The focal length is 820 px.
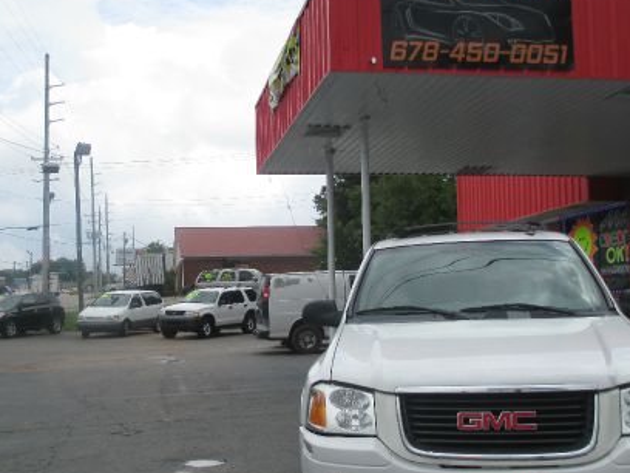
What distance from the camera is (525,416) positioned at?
3.75 m

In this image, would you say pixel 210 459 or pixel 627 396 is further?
pixel 210 459

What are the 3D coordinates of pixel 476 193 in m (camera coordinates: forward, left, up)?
(22.39, -4.31, 1.13)

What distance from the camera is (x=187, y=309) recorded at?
2598cm

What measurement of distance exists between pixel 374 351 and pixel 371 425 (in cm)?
49

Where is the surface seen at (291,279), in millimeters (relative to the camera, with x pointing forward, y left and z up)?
(19917, 587, -1037)

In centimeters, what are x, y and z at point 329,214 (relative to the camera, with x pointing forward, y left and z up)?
(1487, -26, 40)

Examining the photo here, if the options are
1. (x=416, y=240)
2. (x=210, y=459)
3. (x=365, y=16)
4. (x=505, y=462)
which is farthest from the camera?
(x=365, y=16)

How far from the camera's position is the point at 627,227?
17539 mm

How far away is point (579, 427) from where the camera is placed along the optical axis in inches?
148

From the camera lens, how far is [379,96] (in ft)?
35.6

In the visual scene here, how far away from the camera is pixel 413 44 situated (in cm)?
965

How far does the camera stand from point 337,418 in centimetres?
396

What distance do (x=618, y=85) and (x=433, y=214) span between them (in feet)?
83.0

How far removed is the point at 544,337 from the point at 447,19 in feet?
20.6

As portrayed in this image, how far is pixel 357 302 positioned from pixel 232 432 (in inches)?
146

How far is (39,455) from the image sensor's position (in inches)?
297

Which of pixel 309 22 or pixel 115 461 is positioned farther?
pixel 309 22

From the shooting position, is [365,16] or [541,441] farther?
[365,16]

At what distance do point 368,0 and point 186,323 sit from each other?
1769 centimetres

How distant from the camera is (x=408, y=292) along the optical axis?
5367 mm

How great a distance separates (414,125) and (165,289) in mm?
53302

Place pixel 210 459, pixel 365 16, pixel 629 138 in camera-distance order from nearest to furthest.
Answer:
pixel 210 459 < pixel 365 16 < pixel 629 138
